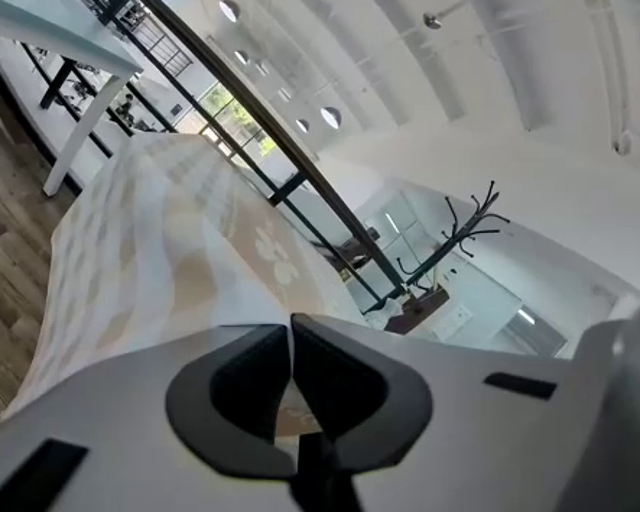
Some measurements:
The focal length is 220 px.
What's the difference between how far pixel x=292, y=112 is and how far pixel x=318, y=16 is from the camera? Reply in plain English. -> Behind pixel x=318, y=16, at a greater camera distance, sits pixel x=292, y=112, by 2.76 m.
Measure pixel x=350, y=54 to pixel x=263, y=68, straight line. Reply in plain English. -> The distance of pixel x=350, y=54 from pixel x=263, y=68 is about 2.86 m.
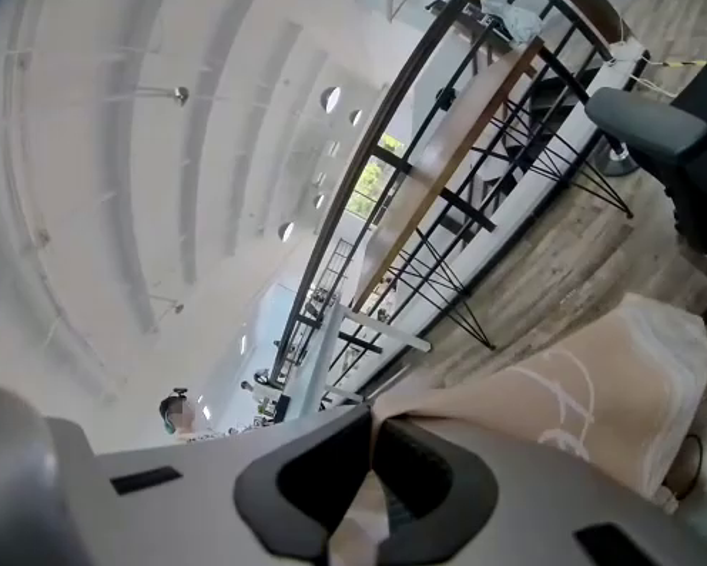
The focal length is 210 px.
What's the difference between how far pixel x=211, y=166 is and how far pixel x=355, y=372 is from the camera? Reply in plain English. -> Behind pixel x=355, y=372, at a greater camera distance, sits pixel x=211, y=166, by 1.08 m.
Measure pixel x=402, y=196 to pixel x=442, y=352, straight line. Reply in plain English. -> The distance of pixel x=402, y=196 from pixel x=442, y=352 is about 1.00 m.
